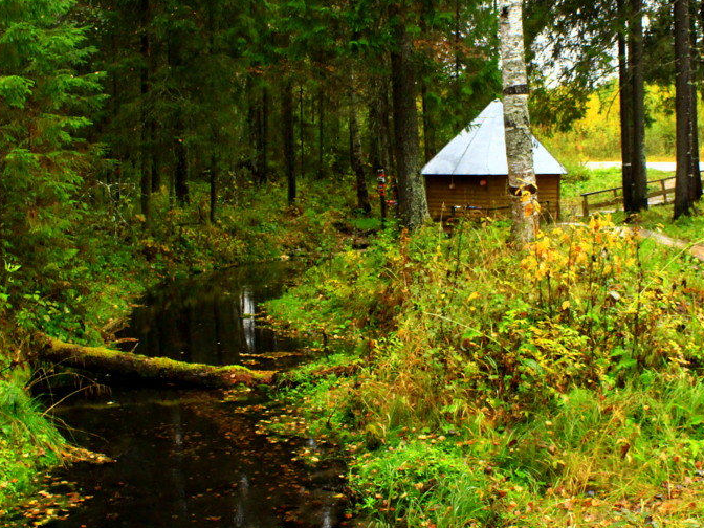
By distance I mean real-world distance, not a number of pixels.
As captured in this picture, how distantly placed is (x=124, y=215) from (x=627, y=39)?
47.8 ft

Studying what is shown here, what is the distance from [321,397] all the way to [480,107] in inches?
437

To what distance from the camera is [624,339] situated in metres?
6.20

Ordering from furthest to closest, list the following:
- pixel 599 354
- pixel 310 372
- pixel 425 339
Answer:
1. pixel 310 372
2. pixel 425 339
3. pixel 599 354

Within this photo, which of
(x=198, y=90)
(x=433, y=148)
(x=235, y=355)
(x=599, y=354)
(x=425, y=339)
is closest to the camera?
(x=599, y=354)

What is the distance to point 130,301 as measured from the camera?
53.8ft

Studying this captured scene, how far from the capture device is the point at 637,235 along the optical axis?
25.3ft

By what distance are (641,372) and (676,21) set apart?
13149 millimetres

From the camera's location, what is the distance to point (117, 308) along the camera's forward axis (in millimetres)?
14556

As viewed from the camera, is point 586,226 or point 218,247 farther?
point 218,247

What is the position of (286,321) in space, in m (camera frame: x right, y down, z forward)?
(-1.19, 1.05, 13.55)

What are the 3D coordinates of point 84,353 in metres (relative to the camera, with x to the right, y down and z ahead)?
(-3.47, 1.16, 9.73)

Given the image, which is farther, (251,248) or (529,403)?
(251,248)

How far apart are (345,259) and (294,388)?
16.5 feet

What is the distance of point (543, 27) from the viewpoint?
62.4 feet

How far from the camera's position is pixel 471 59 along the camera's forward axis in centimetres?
1582

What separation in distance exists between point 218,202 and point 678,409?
22.9m

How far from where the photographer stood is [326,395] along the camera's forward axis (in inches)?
330

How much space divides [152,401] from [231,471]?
260 cm

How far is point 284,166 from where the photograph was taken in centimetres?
3386

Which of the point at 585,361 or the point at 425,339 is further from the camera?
the point at 425,339

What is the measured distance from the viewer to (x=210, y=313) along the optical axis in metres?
15.0

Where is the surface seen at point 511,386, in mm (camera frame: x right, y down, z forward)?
(1438, 1095, 6529)
